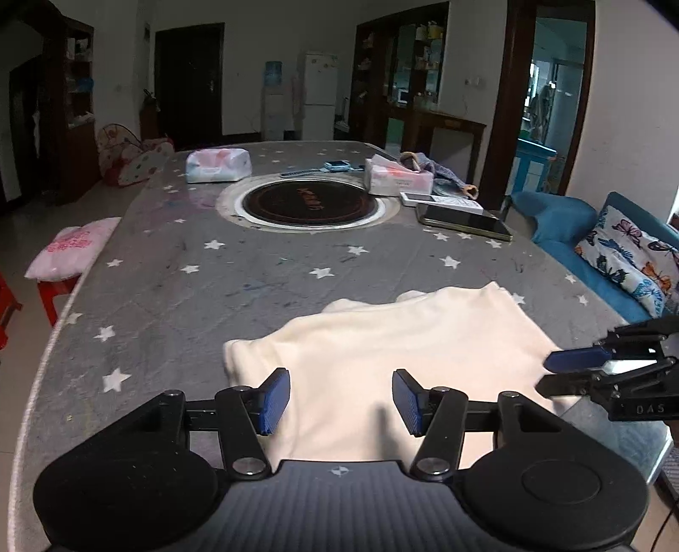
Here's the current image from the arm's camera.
Estimate how far the spot at x=436, y=70 lies from the spot at x=586, y=227 in the physical scene. Use inches. Roughly is fine.
96 inches
Camera distance of the spot at x=454, y=149 in inches? Roughly is fine.
103 inches
camera to the spot at x=347, y=165 distance pls
Use inches. Roughly is fine.
26 inches
Please tell me the depth of the spot at x=586, y=227 as seen from the camera. Use inches. Roughly is fine.
51 inches
What's the camera depth reading for the spot at x=361, y=291 in inches? Roughly is fine.
12 inches
Pick the nearer of the spot at x=380, y=247 and the spot at x=292, y=325.
the spot at x=292, y=325
